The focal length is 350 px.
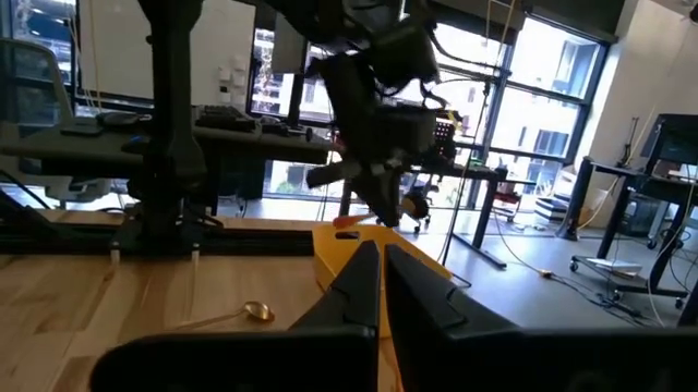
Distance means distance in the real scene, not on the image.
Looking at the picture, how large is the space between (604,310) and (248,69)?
127.52 inches

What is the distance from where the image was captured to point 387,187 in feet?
1.35

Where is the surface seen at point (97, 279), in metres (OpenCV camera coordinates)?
(-0.338, 0.110, 0.456)

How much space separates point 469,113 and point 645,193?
1.84 meters

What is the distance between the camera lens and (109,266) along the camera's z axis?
0.49 meters

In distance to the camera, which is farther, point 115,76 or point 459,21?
point 459,21

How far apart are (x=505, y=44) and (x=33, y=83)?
4051mm

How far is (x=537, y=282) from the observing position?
2852 mm

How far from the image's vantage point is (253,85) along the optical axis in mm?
3095

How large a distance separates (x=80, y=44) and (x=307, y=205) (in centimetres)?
217.5

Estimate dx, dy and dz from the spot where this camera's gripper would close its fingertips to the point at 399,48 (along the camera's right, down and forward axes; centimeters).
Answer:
(3.6, -17.4, 26.1)

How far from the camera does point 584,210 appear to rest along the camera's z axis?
174.91 inches

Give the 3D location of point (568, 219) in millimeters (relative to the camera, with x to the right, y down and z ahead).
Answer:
(2524, 283, 4149)

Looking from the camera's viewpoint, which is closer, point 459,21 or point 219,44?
point 219,44

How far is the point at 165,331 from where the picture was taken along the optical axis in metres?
0.38

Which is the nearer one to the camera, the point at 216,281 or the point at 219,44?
the point at 216,281

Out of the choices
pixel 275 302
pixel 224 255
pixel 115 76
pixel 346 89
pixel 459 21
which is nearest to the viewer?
pixel 346 89

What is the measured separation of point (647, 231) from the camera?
4075 mm

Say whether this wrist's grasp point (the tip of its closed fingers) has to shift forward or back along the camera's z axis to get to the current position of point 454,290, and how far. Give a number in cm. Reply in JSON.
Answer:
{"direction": "back", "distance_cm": 3.6}

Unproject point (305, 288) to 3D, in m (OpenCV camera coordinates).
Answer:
(-0.075, 0.139, 0.528)

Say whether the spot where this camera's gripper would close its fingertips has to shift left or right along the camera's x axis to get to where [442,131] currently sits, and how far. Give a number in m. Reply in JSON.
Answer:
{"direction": "right", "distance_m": 0.576}

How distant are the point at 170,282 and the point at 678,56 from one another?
6304 mm

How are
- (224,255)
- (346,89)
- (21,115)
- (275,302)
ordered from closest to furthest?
(346,89), (275,302), (224,255), (21,115)

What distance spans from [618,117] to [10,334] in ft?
19.08

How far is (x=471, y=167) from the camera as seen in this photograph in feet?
9.02

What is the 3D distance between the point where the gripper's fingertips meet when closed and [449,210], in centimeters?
381.4

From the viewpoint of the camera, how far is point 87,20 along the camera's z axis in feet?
7.54
